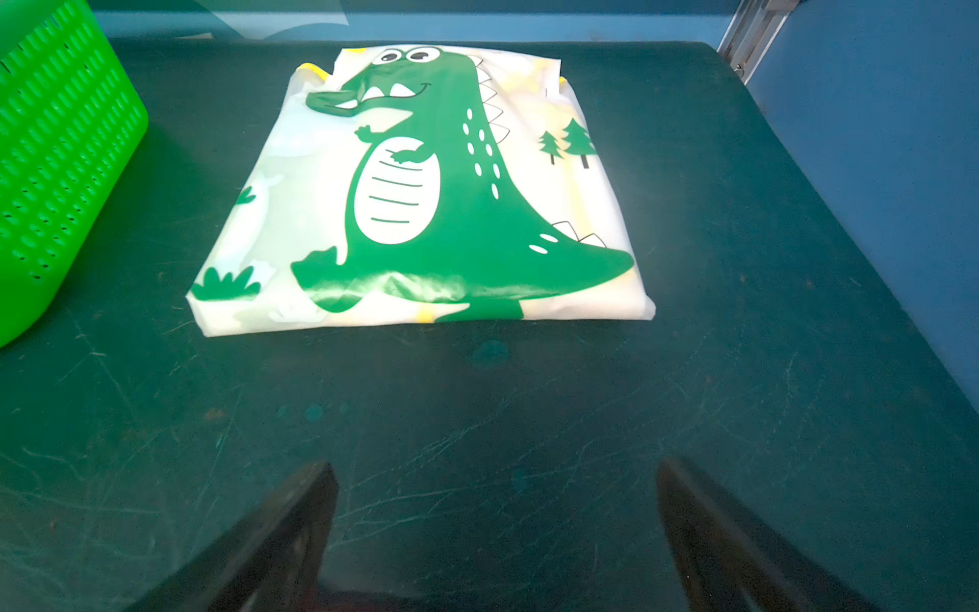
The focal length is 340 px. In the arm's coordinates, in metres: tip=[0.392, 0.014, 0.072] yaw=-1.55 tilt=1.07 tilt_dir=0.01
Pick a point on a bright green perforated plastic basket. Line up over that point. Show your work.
Bright green perforated plastic basket: at (83, 145)
Spot straight below the gripper: (483, 514)
Offset right in the picture: about -0.251 m
Offset up in the picture: about 0.176 m
Picture right, in the arm's axes = (cos(yaw), sin(yaw)) = (cos(-1.55), sin(-1.55)) = (0.021, -1.000)
Picture up, in the arm's axes = (-sin(yaw), cos(yaw)) = (1.000, 0.021)
Move = offset right * picture right + offset up * picture up = -0.251 * (0.021, -1.000) + 0.176 * (1.000, 0.021) = (0.171, 0.255) m
Target = tip + move = (0.392, 0.014) + (0.171, 0.255) = (0.563, 0.269) m
Distance to move = sqrt(0.171^2 + 0.255^2) = 0.307 m
Lined up already (within 0.02 m)? 0.307 >= 0.02, so no
